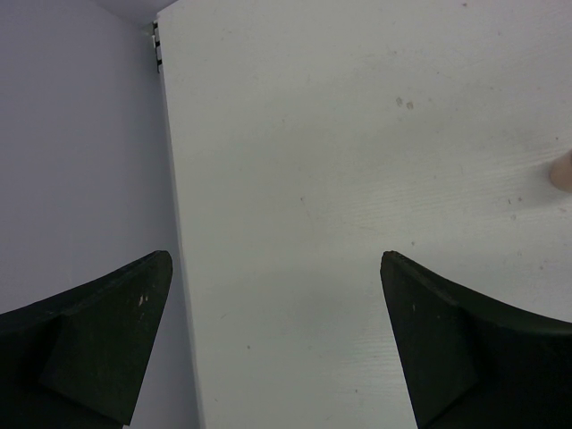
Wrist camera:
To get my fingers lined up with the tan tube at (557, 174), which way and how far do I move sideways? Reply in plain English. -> 21.3 cm right or so.
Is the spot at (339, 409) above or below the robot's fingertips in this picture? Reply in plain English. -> The spot at (339, 409) appears below the robot's fingertips in the picture.
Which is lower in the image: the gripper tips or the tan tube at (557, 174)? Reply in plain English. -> The gripper tips are lower in the image.
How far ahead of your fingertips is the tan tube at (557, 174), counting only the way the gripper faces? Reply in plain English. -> 11.2 cm in the pointing direction.
